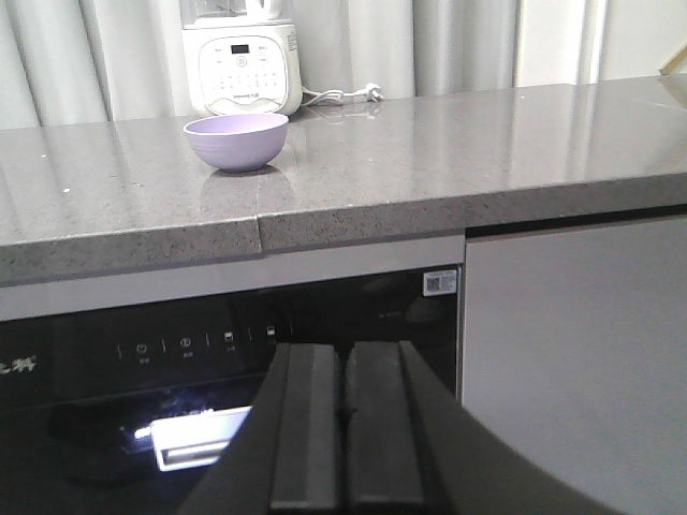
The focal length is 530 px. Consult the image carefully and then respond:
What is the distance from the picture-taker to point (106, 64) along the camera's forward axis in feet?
3.503

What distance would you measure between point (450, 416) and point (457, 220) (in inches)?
20.09

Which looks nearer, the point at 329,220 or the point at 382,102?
the point at 329,220

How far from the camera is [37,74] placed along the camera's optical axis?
1078 millimetres

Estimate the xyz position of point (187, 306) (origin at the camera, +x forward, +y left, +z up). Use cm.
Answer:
(58.8, 17.2, -7.3)

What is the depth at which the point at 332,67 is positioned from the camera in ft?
3.736

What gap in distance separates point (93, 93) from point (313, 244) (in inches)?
30.26

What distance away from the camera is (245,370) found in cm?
62.8

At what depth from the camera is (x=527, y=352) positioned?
67.7cm

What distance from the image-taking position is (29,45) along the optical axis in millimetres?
1057

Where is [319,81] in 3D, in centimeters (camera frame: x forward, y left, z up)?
(114.4, 5.2, 34.4)

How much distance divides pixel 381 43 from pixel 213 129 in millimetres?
540

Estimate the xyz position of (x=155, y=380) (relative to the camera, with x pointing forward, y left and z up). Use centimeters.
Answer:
(61.7, 21.7, -16.2)

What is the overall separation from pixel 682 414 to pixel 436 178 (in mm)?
517

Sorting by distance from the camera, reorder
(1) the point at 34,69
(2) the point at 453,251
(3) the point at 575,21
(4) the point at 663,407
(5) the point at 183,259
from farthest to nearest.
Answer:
(3) the point at 575,21, (1) the point at 34,69, (4) the point at 663,407, (2) the point at 453,251, (5) the point at 183,259

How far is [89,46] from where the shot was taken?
1.071 meters

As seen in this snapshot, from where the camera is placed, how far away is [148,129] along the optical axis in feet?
3.306

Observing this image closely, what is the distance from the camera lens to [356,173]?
666 mm

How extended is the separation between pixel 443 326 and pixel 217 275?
275mm

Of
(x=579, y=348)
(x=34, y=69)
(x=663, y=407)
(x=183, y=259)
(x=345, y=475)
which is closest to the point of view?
(x=345, y=475)

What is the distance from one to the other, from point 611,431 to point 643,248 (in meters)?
0.280

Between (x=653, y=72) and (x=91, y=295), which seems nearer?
(x=91, y=295)

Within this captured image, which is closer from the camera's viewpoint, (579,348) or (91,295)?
(91,295)
